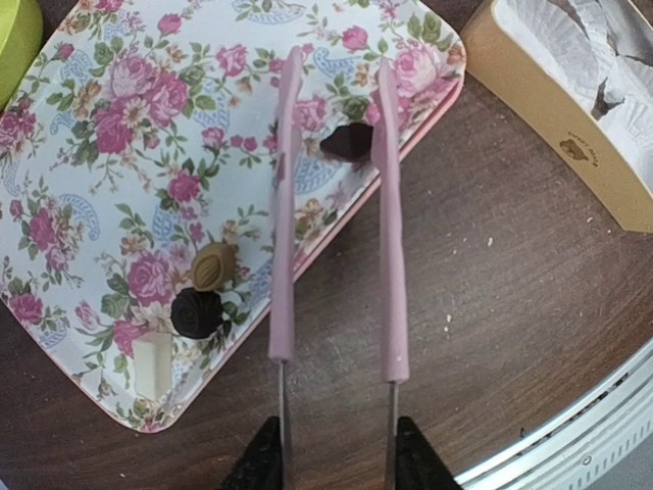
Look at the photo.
Prompt: Estimate depth: the floral tray at (93, 204). [m] Just the number.
Response: 0.163

Prompt: How far off is the tan chocolate at (212, 267) from whoever took this picture in m? Just the number.
Response: 0.157

Prompt: More than 0.06 metres between the camera and the dark chocolate at (346, 143)? True or false?
Response: true

Prompt: Where along the depth axis is the point at (267, 398), counting from the camera in m? Just the number.
Response: 0.190

Prompt: Is the point at (521, 151) out past 0.4 metres from the camera? True or false?
Response: false

